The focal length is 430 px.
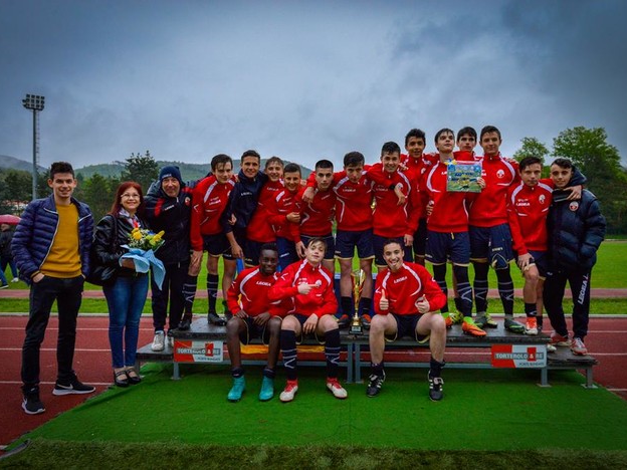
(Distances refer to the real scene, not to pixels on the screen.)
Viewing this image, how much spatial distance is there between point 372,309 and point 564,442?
10.1ft

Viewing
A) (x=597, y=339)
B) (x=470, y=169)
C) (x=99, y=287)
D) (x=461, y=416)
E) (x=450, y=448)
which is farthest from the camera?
(x=99, y=287)

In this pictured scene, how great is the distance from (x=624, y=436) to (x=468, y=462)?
152 centimetres

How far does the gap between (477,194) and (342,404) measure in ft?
9.25

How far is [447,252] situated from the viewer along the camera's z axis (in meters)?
5.13

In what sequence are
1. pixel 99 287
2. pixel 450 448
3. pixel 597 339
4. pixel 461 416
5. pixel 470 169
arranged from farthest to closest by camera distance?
1. pixel 99 287
2. pixel 597 339
3. pixel 470 169
4. pixel 461 416
5. pixel 450 448

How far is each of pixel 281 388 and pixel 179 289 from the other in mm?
1719

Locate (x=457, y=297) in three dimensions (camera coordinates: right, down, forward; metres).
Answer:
(1.88, 0.82, 5.65)

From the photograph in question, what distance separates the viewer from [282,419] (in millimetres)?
3945

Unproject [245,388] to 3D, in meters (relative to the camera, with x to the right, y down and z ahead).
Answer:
(-0.74, 1.66, 4.73)

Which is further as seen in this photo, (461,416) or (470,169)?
(470,169)

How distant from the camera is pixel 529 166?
5086mm

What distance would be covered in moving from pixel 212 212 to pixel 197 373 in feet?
6.56

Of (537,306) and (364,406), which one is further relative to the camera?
(537,306)

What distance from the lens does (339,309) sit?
6.31 m

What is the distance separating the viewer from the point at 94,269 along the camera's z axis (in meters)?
4.61

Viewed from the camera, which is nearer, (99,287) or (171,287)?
(171,287)

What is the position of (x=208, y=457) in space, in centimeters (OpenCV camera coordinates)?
(-80, 169, 331)

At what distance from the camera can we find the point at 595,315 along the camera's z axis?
8552 mm

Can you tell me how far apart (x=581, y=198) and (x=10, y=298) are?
12939 mm

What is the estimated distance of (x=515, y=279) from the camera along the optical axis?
14.9 meters

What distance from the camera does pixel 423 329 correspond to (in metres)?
4.59

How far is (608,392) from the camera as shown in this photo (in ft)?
15.1
